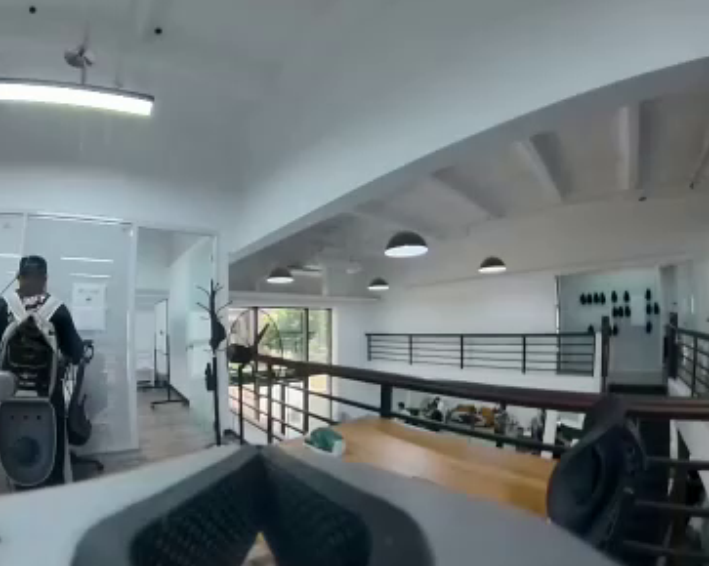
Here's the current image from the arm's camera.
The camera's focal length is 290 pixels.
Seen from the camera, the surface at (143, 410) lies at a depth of 3.3 meters.
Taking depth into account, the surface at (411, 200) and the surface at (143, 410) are 5.8 meters apart.
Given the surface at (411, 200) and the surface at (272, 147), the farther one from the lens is the surface at (411, 200).
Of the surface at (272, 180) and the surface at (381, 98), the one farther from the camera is the surface at (272, 180).
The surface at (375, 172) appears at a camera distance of 1.8 meters.
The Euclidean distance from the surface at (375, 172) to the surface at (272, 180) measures 1.3 meters.
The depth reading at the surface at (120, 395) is 2.1 meters.
